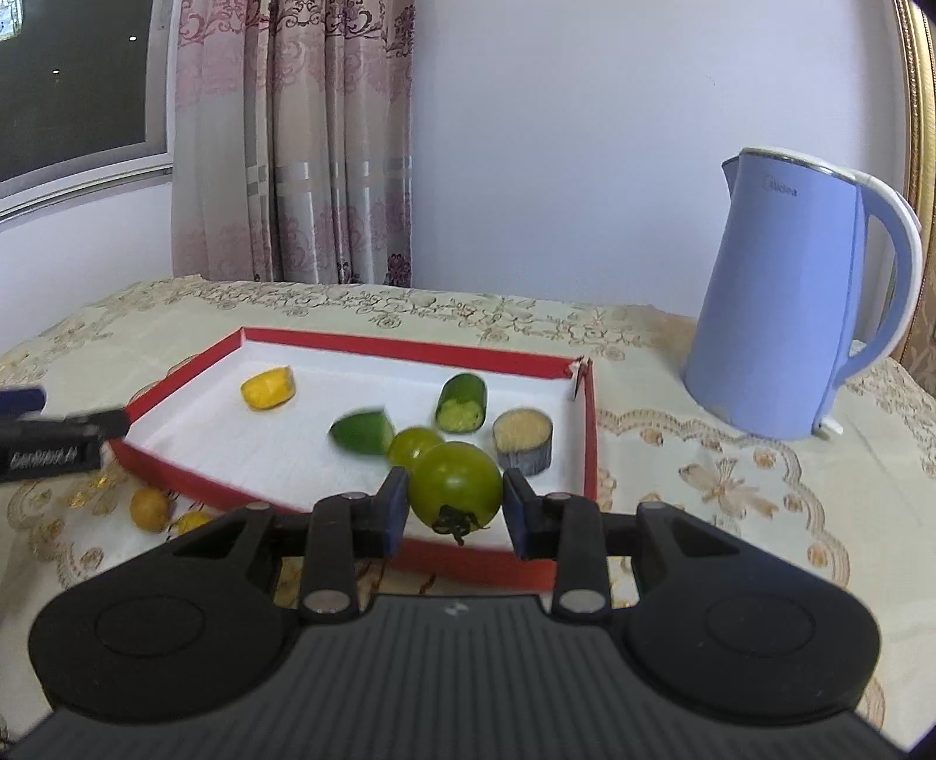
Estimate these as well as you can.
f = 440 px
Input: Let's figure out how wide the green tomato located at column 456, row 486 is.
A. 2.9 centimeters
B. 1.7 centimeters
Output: A
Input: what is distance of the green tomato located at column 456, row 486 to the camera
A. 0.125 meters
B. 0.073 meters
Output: A
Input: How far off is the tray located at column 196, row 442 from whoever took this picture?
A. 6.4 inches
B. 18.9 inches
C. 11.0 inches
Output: C
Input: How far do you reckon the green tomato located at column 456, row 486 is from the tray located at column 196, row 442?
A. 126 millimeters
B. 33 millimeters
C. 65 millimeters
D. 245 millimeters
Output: D
